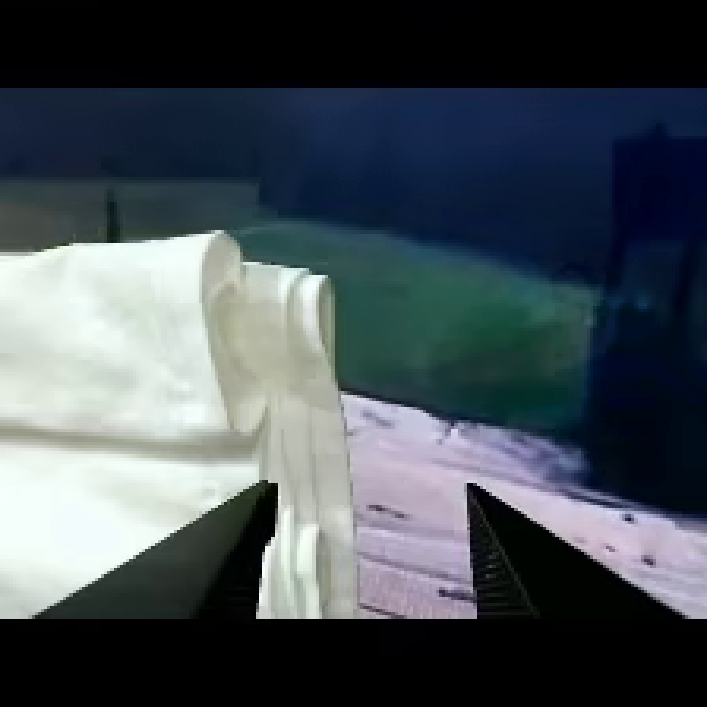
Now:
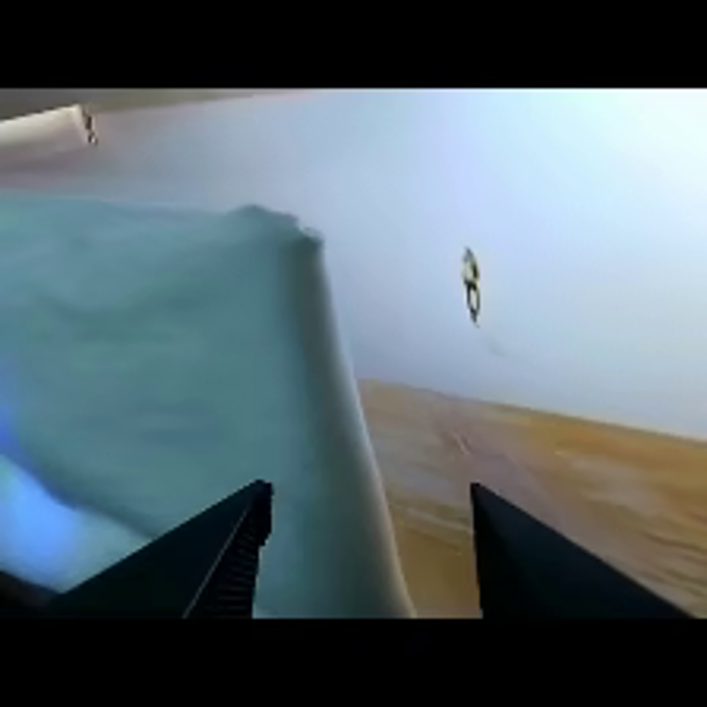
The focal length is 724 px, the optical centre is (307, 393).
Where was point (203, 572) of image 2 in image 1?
on the gripper
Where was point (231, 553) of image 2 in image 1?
on the gripper
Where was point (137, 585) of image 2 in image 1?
on the gripper
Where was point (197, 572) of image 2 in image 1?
on the gripper
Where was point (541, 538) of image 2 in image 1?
on the gripper
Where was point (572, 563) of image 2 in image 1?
on the gripper
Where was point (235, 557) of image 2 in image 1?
on the gripper
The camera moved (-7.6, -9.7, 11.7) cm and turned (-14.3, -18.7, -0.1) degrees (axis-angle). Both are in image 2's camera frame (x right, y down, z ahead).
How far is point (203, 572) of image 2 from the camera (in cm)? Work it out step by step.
Match in image 1: it moves with the camera, so can't triangulate
Depth ~ 12.0 cm
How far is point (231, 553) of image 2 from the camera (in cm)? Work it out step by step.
Match in image 1: it moves with the camera, so can't triangulate
Depth ~ 13.5 cm
